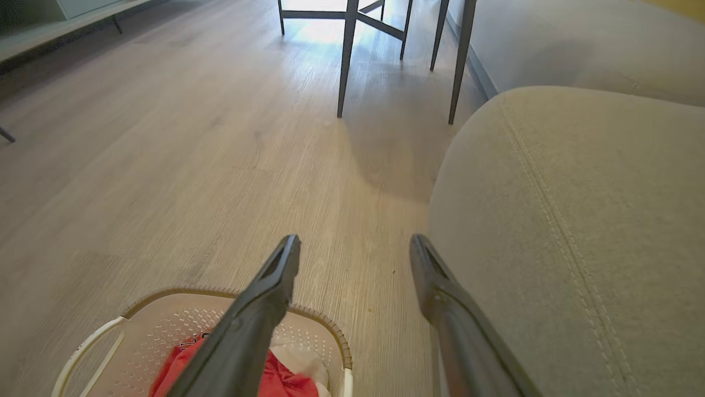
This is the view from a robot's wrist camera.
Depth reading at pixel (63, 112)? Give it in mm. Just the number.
991
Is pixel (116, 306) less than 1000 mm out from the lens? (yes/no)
yes
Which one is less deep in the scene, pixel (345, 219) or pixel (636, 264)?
pixel (636, 264)
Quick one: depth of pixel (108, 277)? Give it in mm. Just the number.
529
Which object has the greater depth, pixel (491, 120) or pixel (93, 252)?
pixel (93, 252)
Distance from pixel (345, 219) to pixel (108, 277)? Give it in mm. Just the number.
497
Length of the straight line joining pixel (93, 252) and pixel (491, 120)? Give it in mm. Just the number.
799
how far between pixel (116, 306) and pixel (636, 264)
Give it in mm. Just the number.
709
